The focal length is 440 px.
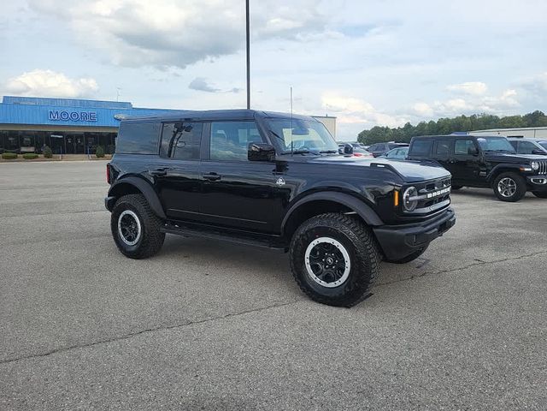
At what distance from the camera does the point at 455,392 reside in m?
2.77

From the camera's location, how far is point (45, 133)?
45.5 meters

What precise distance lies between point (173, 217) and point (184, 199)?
1.18ft

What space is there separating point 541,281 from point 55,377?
4.91 meters

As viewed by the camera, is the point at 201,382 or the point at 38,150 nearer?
the point at 201,382

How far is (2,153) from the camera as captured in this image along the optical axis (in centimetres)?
4106

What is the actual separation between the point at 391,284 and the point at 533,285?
5.04 ft

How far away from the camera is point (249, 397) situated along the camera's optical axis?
2.72 m

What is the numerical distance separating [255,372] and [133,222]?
3484 mm

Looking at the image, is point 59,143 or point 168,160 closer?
point 168,160

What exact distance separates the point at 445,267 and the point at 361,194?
2072 mm

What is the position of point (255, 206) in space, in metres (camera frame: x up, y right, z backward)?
(-0.01, -0.19, -4.84)

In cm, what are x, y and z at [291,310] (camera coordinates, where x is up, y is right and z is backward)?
(-98, 16, -412)

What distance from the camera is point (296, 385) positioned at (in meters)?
2.85

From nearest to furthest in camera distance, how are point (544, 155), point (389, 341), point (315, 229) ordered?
point (389, 341)
point (315, 229)
point (544, 155)

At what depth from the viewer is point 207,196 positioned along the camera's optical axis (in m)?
5.26

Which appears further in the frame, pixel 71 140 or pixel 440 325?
pixel 71 140

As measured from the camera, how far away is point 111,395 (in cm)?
273

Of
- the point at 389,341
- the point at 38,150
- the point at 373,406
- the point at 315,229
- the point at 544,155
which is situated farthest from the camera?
the point at 38,150

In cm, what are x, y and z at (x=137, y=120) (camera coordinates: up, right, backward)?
(117, -187, -605)

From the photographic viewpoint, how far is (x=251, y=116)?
4965 mm

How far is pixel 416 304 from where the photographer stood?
4.27 meters

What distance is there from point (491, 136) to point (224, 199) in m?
10.7
